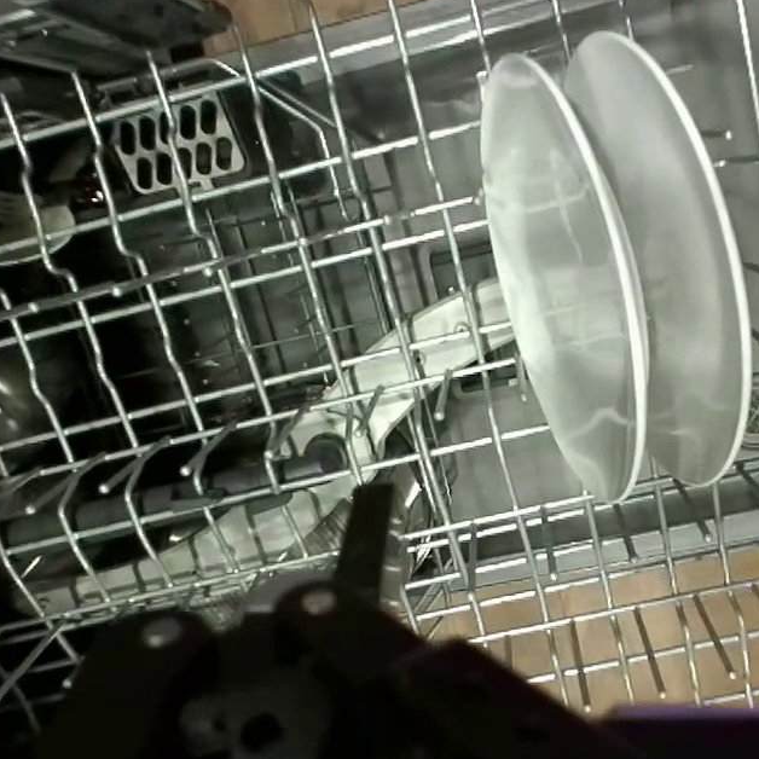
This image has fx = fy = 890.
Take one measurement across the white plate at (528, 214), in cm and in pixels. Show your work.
Real size ≈ 18.6 cm
Opposite edges: (508, 55), (628, 492)
Size in pixels = √((628 − 508)² + (492 − 55)²) = 453 px
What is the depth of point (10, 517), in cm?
52.2
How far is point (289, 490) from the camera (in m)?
0.503
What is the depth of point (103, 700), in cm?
9.5
